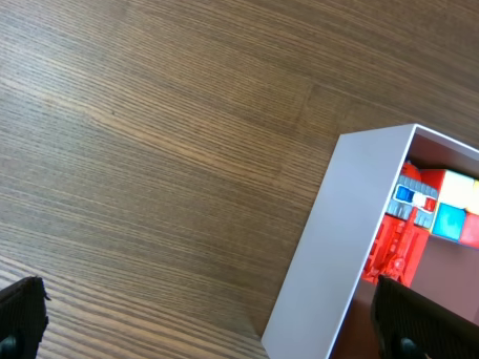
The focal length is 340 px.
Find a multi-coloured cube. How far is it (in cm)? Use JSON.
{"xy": [465, 210], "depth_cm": 24.9}
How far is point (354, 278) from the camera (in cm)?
19.6
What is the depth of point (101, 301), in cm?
27.2
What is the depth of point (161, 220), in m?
0.28
